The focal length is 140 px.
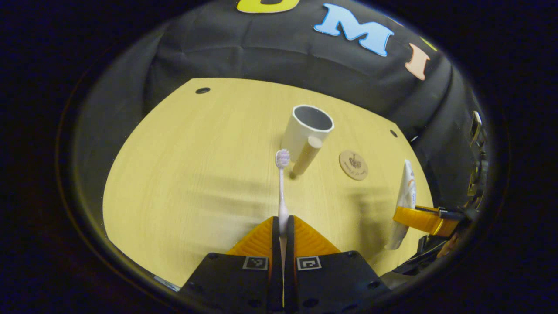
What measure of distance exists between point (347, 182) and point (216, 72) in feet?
2.35

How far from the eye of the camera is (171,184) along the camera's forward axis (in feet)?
0.68

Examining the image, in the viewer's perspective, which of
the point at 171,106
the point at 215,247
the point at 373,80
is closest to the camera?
the point at 215,247

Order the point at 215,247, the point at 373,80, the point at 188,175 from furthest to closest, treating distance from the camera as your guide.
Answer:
the point at 373,80 > the point at 188,175 > the point at 215,247

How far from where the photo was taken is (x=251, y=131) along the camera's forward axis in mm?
328

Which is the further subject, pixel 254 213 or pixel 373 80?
pixel 373 80

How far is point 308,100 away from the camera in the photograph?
0.48 meters

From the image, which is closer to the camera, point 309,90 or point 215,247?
point 215,247

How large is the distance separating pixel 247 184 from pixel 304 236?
0.17 metres

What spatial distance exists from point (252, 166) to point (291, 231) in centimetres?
18.6

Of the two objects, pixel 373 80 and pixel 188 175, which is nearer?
pixel 188 175

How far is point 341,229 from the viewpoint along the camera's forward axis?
225 millimetres

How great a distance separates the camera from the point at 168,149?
248 mm

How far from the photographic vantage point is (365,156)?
0.36m

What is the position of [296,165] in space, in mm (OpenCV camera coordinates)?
(28, 9, 240)

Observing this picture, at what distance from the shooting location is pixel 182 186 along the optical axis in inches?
8.33

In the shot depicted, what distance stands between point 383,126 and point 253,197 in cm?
71.3

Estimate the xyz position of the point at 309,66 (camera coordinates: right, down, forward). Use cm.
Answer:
(12.6, -46.6, 46.7)

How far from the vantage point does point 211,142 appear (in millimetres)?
286

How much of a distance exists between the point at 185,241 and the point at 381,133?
75.4 cm

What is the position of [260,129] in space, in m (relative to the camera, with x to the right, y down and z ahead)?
(-0.049, -0.091, 0.339)

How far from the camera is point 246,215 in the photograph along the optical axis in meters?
0.21

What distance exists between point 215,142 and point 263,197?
17.6 cm
